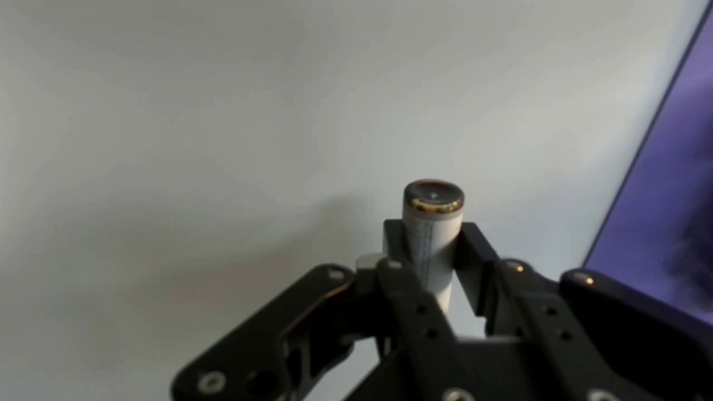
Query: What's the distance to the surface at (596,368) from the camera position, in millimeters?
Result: Along the camera's viewing axis, the surface at (596,368) is 77mm out.
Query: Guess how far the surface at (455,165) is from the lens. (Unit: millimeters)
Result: The surface at (455,165) lies at roughly 219mm from the camera.
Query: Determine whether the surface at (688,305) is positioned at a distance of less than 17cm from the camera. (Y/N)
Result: N
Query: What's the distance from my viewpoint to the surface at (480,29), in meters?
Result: From the viewpoint of this photo, the surface at (480,29) is 0.191m away.
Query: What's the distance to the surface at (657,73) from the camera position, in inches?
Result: The distance from the camera to the surface at (657,73) is 7.8in.
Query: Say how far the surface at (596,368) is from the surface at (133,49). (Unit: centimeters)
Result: From the surface at (596,368) to the surface at (133,49) it is 22.2cm.
